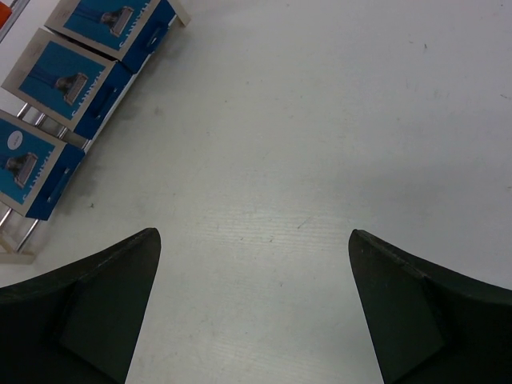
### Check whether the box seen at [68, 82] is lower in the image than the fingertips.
No.

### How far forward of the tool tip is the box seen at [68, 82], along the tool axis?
325 mm.

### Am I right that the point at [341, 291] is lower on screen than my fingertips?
Yes.

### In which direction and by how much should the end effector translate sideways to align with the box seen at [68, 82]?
Left by 263 mm.

